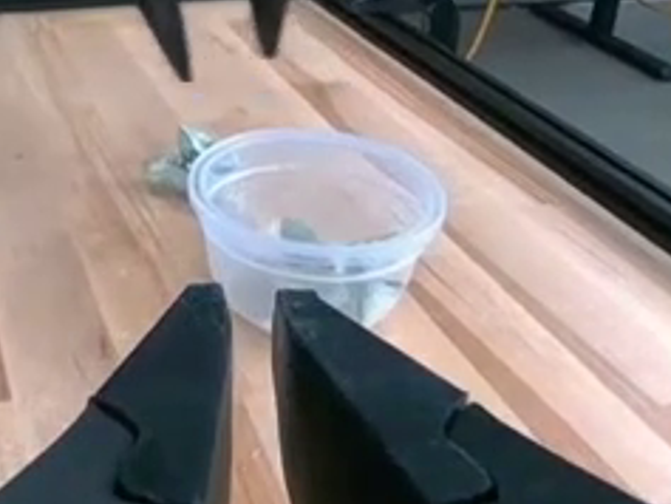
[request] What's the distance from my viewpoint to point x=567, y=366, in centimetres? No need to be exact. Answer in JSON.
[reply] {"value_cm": 39}
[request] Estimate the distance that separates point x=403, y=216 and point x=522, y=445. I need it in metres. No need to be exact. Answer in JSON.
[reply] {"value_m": 0.33}
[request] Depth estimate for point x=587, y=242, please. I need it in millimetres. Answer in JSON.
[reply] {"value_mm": 482}
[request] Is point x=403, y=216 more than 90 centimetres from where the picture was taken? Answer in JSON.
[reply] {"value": false}
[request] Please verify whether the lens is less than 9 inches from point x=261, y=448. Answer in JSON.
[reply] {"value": false}
